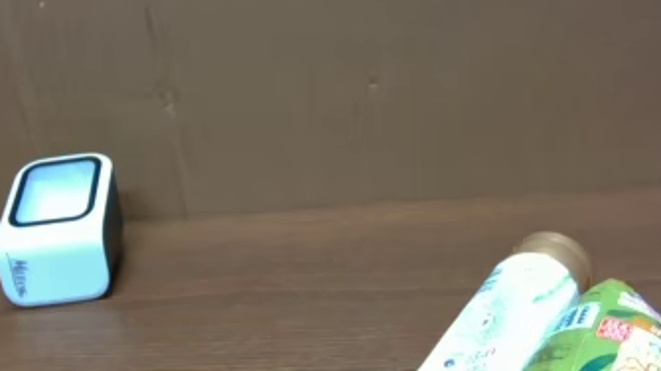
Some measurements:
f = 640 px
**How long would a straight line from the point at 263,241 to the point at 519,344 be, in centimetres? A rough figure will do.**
30 centimetres

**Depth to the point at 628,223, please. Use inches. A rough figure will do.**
That's 21 inches.

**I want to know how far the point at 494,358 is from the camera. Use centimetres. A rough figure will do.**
It's roughly 31 centimetres from the lens.

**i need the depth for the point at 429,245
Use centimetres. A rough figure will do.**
I'd estimate 54 centimetres.

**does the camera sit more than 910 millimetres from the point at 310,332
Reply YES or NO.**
NO

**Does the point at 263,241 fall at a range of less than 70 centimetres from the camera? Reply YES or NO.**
YES

